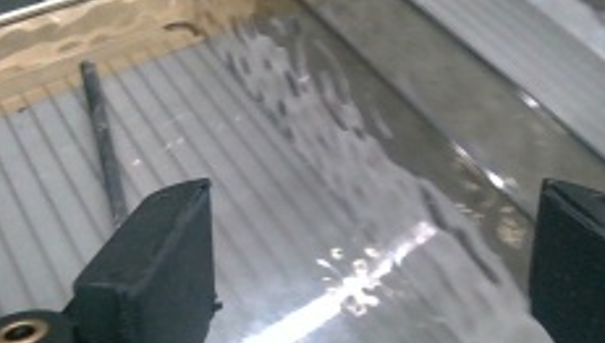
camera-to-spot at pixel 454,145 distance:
6.5 inches
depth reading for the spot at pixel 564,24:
12.8 inches
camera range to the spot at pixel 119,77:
10.7 inches
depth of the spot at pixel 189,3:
11.2 inches
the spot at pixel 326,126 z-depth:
8.8 inches
